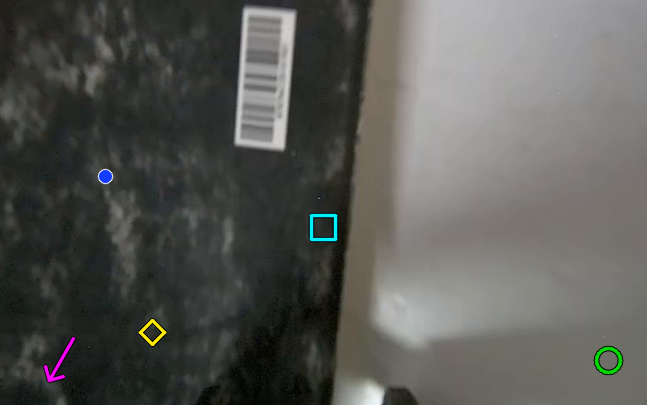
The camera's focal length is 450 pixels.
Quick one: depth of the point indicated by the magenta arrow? ~10.7 centimeters
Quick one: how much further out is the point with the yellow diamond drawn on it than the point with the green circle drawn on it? ~2.2 centimeters
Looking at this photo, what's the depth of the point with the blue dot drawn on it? ~9.8 centimeters
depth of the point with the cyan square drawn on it ~10.3 centimeters
